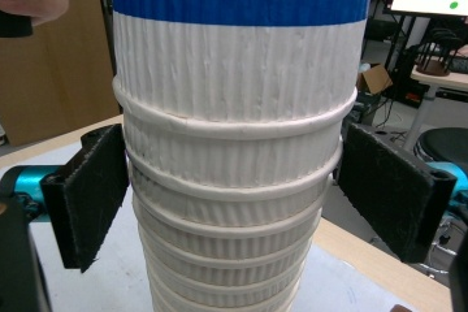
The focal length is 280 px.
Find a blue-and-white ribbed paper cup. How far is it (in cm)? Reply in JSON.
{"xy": [234, 81], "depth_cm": 5.6}
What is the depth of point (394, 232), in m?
0.081
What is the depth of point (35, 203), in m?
0.078
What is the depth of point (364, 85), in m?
2.159
